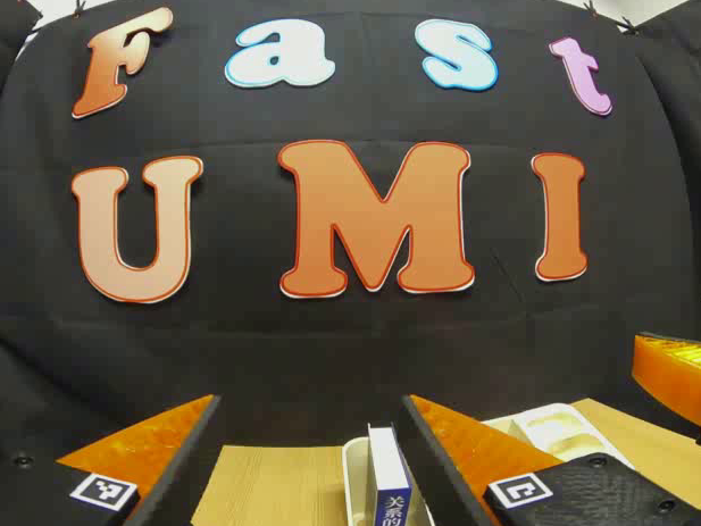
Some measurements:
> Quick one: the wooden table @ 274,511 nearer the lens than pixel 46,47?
yes
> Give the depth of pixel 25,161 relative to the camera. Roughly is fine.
61 centimeters
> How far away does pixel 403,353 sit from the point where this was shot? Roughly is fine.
71 centimeters
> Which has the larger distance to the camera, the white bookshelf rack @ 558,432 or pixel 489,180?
pixel 489,180
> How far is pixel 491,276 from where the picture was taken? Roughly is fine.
70 centimeters
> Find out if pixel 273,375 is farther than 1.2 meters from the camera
no
